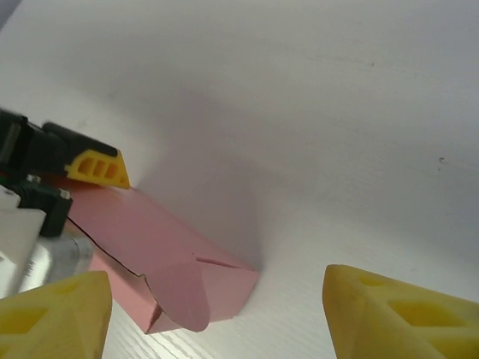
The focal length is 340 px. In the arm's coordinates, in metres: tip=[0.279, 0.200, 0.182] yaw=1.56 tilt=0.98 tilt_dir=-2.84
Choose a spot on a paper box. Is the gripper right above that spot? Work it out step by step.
Paper box: at (174, 281)
Where the gripper would land: (313, 299)
Error right in the picture ≈ -0.048 m
Error up in the picture ≈ 0.006 m
Picture right, in the arm's axes = (cos(yaw), sin(yaw)) = (cos(1.56), sin(1.56)) = (0.011, 1.000)
Picture up, in the arm's axes = (-sin(yaw), cos(yaw)) = (-1.000, 0.011)
Move = error right × picture right + error up × picture up = -0.048 × (0.011, 1.000) + 0.006 × (-1.000, 0.011) = (-0.007, -0.048) m
Target = tip + move = (0.279, 0.200) + (-0.007, -0.048) = (0.272, 0.152) m
Distance to move = √((-0.007)² + (-0.048)²) = 0.049 m
Lined up (within 0.02 m)? 0.049 ≥ 0.02, so no
